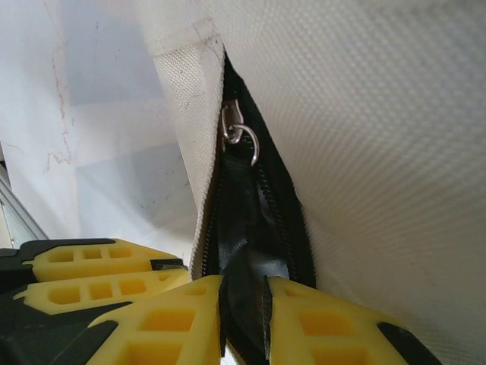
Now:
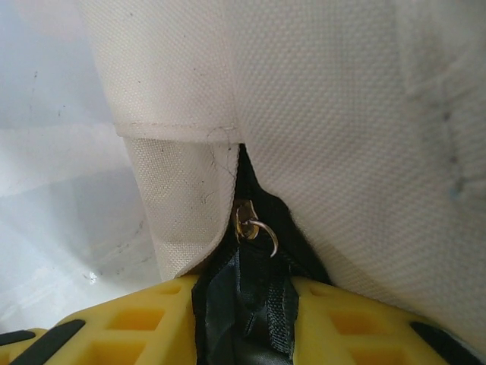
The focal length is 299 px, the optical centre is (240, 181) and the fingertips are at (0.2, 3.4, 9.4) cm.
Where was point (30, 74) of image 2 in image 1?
[93, 25]
